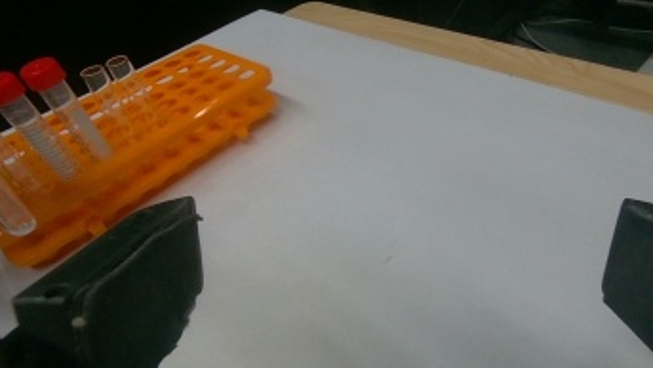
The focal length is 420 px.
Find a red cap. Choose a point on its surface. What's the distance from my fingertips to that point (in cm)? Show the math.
Where the fingertips would meet: at (391, 214), depth ≈ 11.2 cm
Red cap: at (40, 71), depth ≈ 24.4 cm
Ahead = object depth - fingertip depth = 24.4 - 11.2 = 13.2 cm
Right of the fingertips ≈ -19.8 cm
Down from the fingertips ≈ -7.7 cm
Straight-line distance = sqrt(ahead^2 + right^2 + down^2) = sqrt(13.2^2 + (-19.8)^2 + (-7.7)^2) = 25.0 cm
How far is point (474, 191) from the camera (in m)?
0.298
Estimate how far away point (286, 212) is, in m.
0.306
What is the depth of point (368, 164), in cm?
33.3
